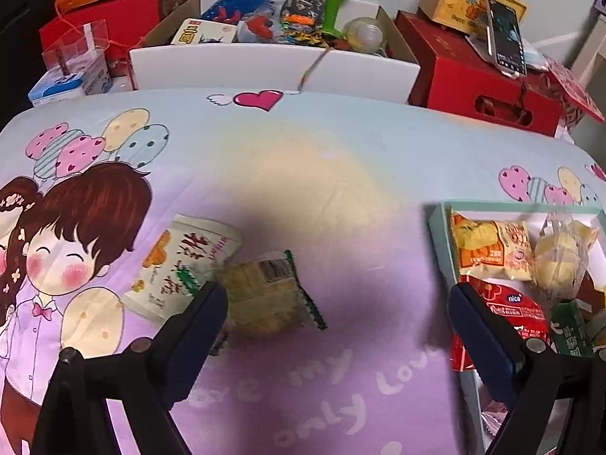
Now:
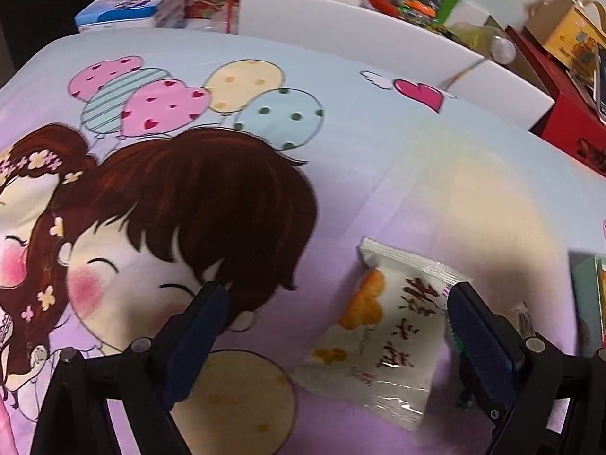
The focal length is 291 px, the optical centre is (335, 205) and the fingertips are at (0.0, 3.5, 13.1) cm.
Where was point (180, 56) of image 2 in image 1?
[89, 117]
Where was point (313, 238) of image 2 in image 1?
[146, 218]
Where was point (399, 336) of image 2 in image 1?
[175, 272]
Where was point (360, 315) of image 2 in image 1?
[153, 258]
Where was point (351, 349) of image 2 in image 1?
[147, 281]
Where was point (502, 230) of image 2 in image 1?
[311, 193]
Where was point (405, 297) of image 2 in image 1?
[182, 246]
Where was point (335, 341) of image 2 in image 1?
[140, 276]
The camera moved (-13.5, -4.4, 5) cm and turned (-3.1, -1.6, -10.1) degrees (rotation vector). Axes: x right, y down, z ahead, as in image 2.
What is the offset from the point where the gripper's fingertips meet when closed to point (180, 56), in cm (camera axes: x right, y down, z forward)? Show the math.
In image 1: (89, 117)
Lens distortion: too large to triangulate
Depth ≈ 19.7 cm
Right of the camera ≈ -13.1 cm
Down from the camera ≈ -12.6 cm
From the fingertips = (right, down, depth) - fingertips = (-13.1, -12.6, 19.7) - (0.0, 3.5, 13.1) = (-13.1, -16.1, 6.6) cm
Between the fingers? no
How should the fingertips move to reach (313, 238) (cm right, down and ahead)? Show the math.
In image 1: (146, 218)
Lens distortion: too large to triangulate
Depth ≈ 15.2 cm
Right of the camera = (x - centre x) * depth / focal length = (313 - 335) * 15.2 / 291 = -1.1 cm
Down from the camera = (y - centre y) * depth / focal length = (238 - 205) * 15.2 / 291 = 1.7 cm
From the fingertips = (right, down, depth) - fingertips = (-1.1, 1.7, 15.2) - (0.0, 3.5, 13.1) = (-1.1, -1.8, 2.1) cm
Between the fingers? no
